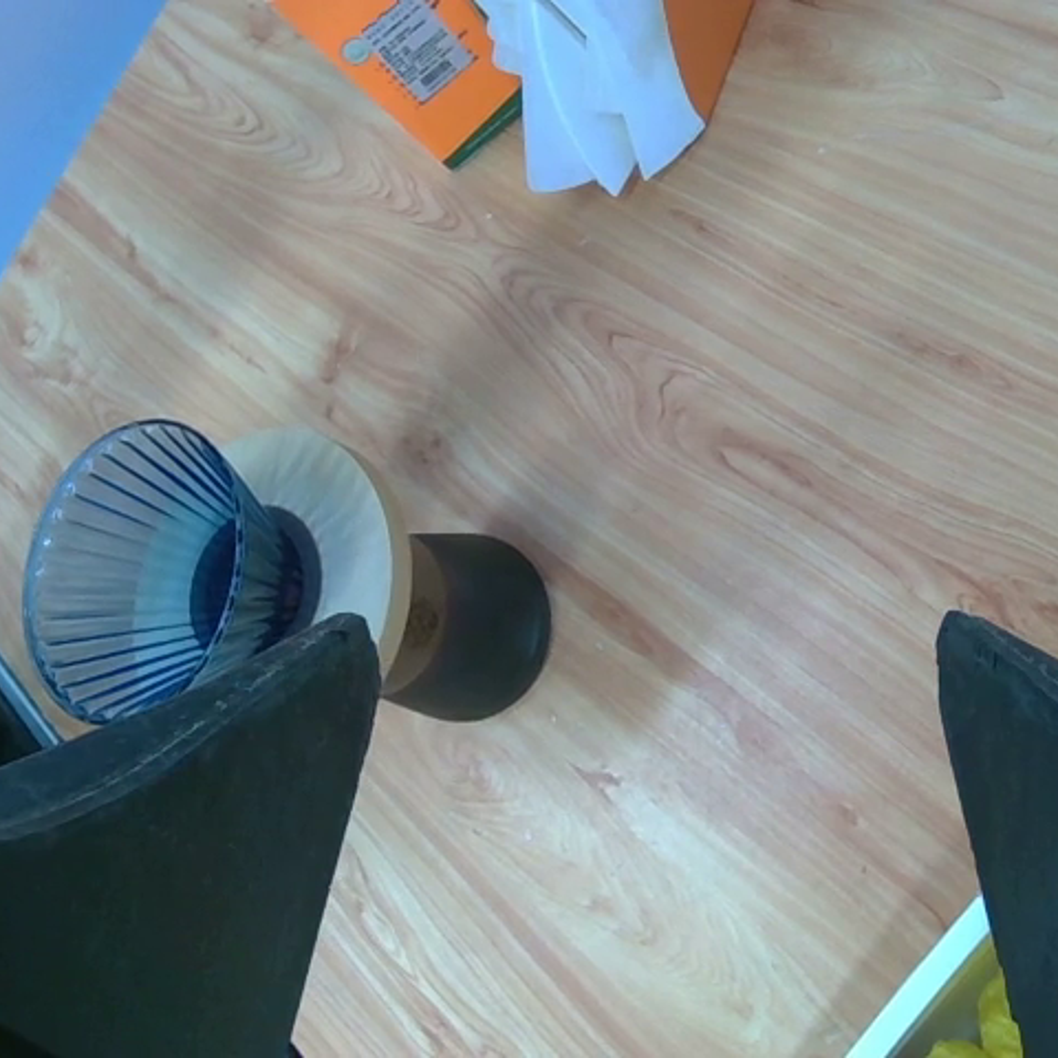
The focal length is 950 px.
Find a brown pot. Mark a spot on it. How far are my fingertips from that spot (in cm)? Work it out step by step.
Where the fingertips would meet: at (620, 638), depth ≈ 14.9 cm
Brown pot: at (472, 629), depth ≈ 40.3 cm
Forward = object depth − fingertip depth = 40.3 − 14.9 = 25.4 cm
Right of the fingertips ≈ -7.3 cm
Down from the fingertips ≈ 2.7 cm
Straight-line distance = √(forward² + right² + down²) = √(25.4² + (-7.3)² + 2.7²) = 26.6 cm
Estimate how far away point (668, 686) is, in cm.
42.1
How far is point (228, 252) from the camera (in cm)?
59.0
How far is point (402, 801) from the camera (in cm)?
46.3
